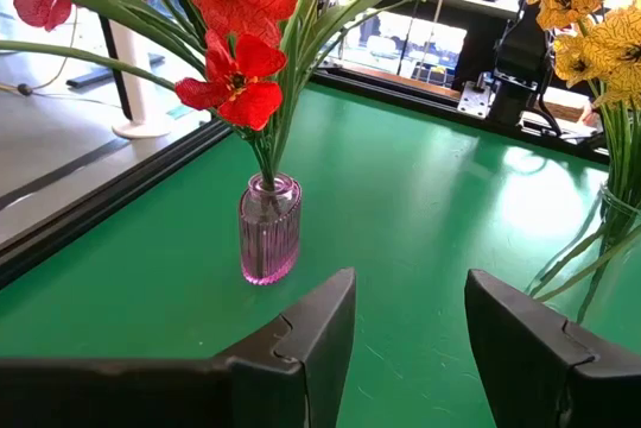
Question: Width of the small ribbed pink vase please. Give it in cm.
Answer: roughly 4 cm

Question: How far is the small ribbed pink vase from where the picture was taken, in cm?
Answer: roughly 28 cm

